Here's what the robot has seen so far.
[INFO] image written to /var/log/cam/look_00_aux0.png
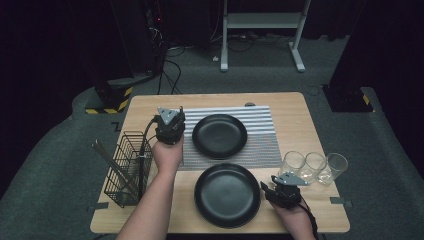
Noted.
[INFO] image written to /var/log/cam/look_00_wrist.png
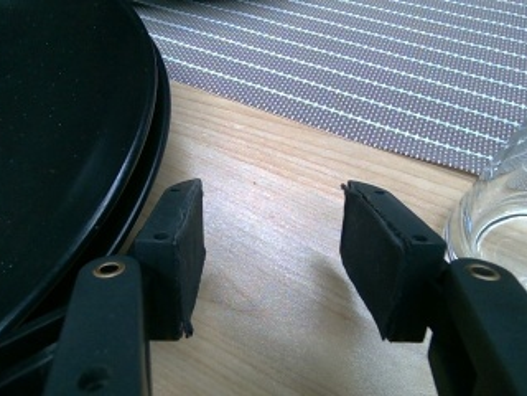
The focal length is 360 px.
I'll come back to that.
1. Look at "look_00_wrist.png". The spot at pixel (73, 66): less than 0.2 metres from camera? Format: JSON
{"estimate": true}
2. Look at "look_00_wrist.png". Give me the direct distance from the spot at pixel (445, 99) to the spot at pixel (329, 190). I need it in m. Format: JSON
{"estimate_m": 0.07}
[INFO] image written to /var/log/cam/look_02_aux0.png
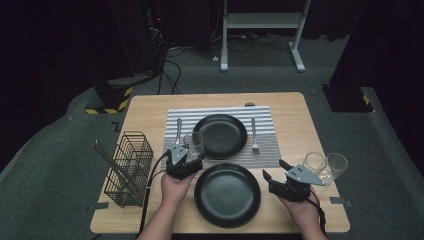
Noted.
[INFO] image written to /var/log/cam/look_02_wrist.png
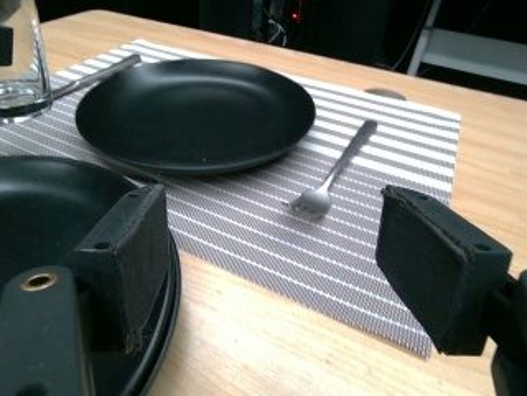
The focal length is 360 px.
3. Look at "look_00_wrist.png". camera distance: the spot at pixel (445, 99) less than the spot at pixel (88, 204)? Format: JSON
{"estimate": false}
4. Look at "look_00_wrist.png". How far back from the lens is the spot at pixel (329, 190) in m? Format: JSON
{"estimate_m": 0.13}
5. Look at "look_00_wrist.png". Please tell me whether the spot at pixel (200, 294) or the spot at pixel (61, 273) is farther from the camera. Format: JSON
{"estimate": "spot at pixel (200, 294)"}
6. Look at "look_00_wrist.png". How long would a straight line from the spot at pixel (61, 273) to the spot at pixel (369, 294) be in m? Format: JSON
{"estimate_m": 0.07}
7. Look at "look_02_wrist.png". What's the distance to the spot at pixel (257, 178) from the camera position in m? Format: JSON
{"estimate_m": 0.28}
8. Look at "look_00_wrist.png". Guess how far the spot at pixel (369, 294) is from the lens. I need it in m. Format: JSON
{"estimate_m": 0.08}
